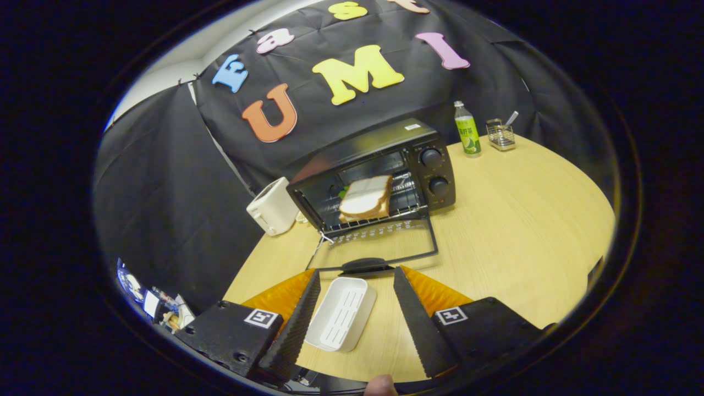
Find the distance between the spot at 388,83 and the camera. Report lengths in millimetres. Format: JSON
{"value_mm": 589}
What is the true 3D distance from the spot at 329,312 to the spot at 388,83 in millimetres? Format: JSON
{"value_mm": 881}
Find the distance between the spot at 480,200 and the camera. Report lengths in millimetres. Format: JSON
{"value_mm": 327}
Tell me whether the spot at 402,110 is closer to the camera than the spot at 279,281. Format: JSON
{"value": false}
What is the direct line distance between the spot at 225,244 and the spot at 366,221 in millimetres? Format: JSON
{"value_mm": 812}
